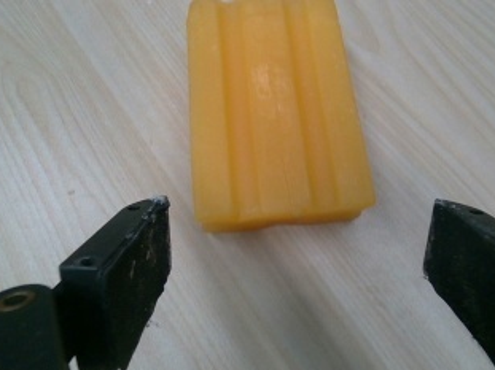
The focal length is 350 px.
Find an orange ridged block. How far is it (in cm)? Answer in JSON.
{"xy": [282, 165], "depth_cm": 14.0}
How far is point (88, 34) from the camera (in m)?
0.191
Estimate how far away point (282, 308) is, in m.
0.153
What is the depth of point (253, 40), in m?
0.154
